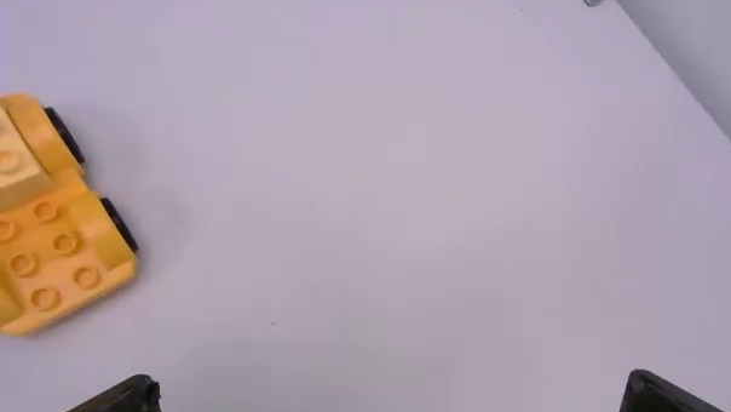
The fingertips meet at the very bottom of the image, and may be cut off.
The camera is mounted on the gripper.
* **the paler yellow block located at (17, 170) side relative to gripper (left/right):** Left
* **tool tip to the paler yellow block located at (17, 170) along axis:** 99 mm
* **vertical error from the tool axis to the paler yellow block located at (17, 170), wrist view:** Up: 14 mm
